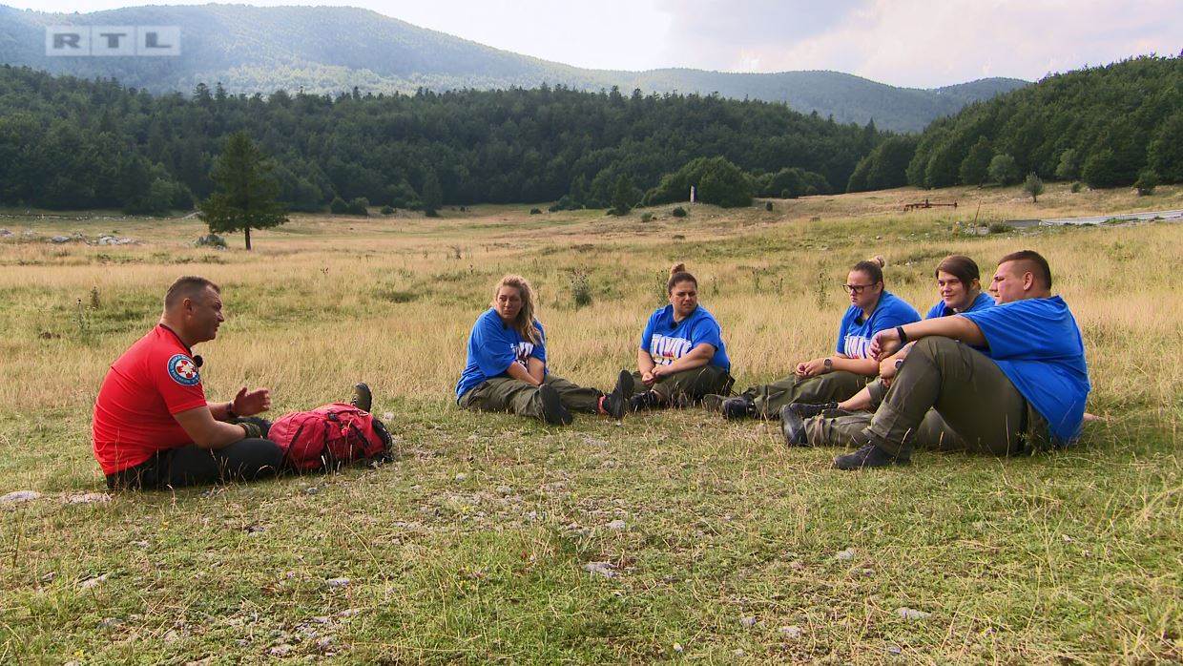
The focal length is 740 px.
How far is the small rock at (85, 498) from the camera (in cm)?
447.7
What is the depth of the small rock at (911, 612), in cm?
272.7
